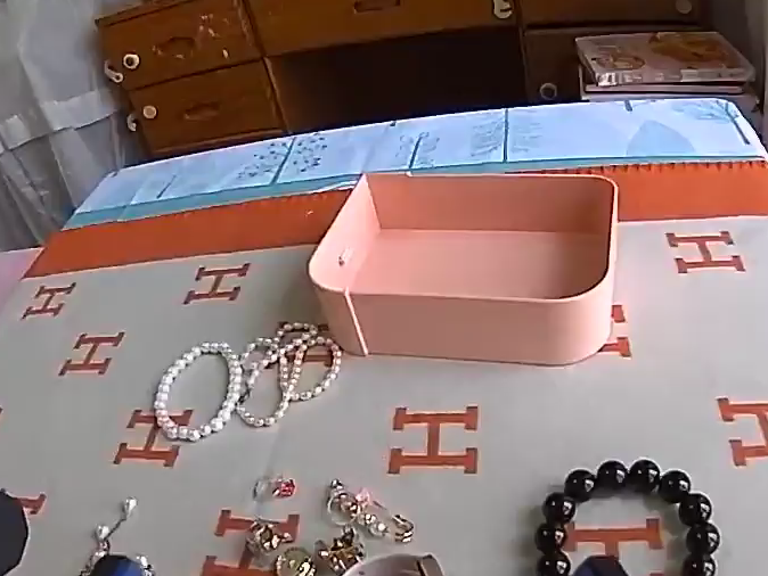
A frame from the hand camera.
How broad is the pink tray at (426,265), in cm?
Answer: About 19.0cm.
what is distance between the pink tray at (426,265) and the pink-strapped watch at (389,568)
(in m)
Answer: About 0.226m.
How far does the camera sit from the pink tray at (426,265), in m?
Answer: About 0.462m.
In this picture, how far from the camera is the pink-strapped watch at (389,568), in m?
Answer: About 0.308m.
